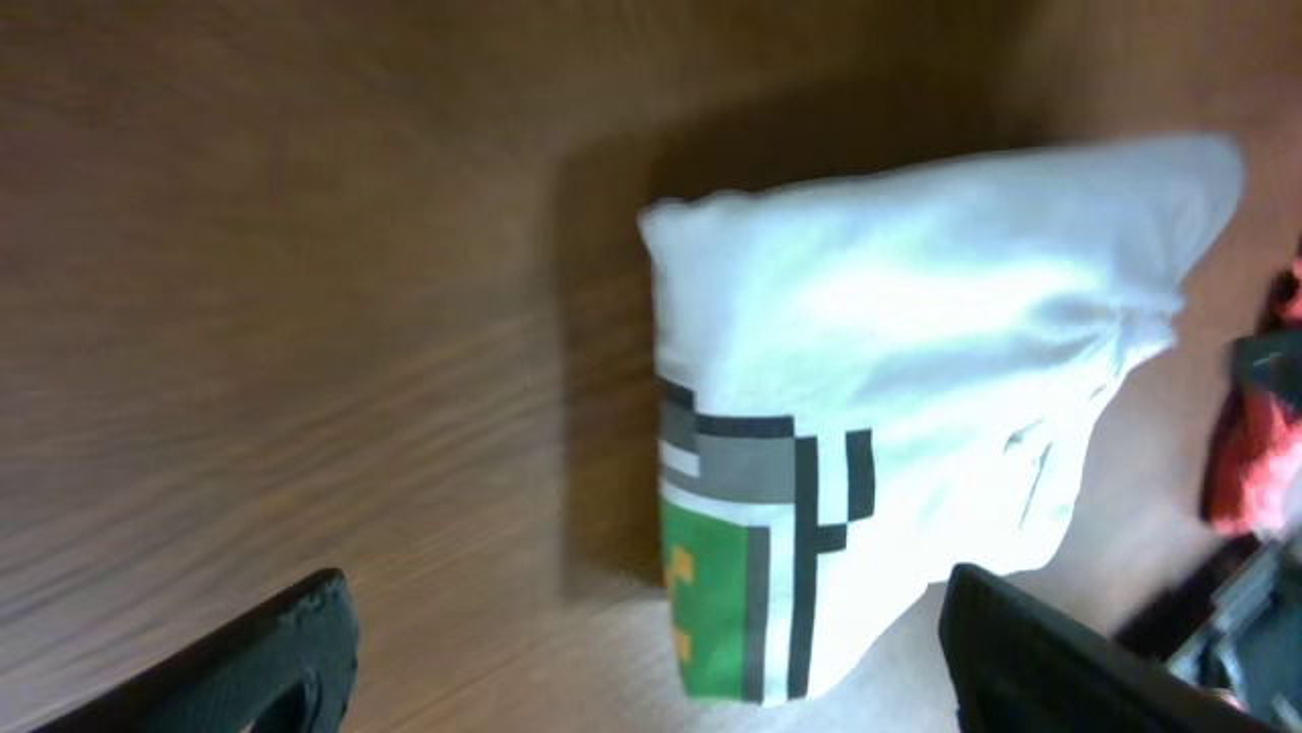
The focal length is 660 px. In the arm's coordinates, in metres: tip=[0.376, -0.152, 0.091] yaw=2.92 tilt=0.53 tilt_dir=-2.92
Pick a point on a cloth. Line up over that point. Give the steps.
Cloth: pixel (892, 424)
Spot straight below the gripper: (475, 409)
Offset right in the image ≈ 0.122 m
Offset up in the image ≈ -0.012 m
Image right, in the arm's axes = (cos(yaw), sin(yaw)) = (cos(2.92), sin(2.92)) = (-0.976, 0.220)
Image up, in the arm's axes = (-sin(yaw), cos(yaw)) = (-0.220, -0.976)
Move = offset right * image right + offset up * image up = 0.122 * (-0.976, 0.220) + (-0.012) * (-0.220, -0.976) = (-0.116, 0.039) m
New position = tip + move = (0.376, -0.152) + (-0.116, 0.039) = (0.260, -0.113) m
Length of the move = sqrt((-0.116)^2 + 0.039^2) = 0.122 m
Lined up before the move (within 0.02 m)? 0.122 >= 0.02, so no
